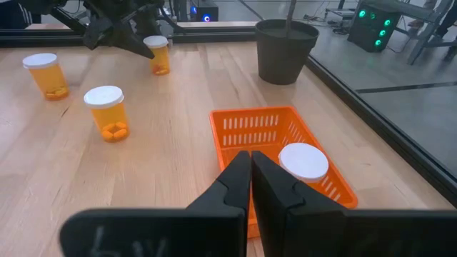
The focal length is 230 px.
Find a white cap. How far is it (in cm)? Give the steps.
Pixel: (303, 160)
Edges: (281, 150), (326, 172)
Apparent span = √((326 - 281)² + (172 - 150)²) = 50 px
Real span ≈ 4.6 cm
Distance from the camera = focal length × real span / apparent span = 230 × 4.6 / 50 = 21.2 cm
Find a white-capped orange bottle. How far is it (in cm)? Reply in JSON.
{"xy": [41, 63], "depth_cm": 34.8}
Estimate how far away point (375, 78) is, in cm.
242.8
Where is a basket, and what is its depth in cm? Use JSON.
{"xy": [260, 129], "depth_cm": 31.5}
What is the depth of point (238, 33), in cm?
63.5
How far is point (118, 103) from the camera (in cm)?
29.6
